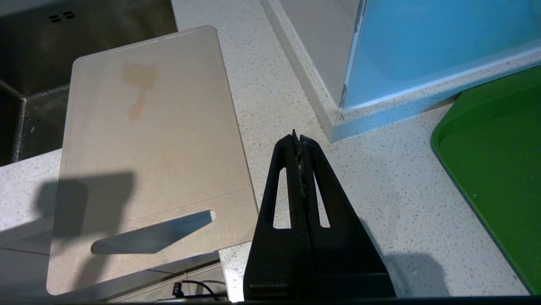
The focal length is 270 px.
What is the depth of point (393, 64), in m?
0.276
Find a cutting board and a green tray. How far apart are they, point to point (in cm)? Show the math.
Cutting board: at (154, 167), depth ≈ 36.7 cm
Green tray: at (485, 141), depth ≈ 33.1 cm
Offset across the image ≈ 42.2 cm
Depth offset = 36.7 − 33.1 = 3.6 cm
Straight-line distance = √(offset across the image² + depth offset²) = √(42.2² + 3.6²) = 42.4 cm
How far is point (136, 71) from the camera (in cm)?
45.0
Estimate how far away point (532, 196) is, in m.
0.296
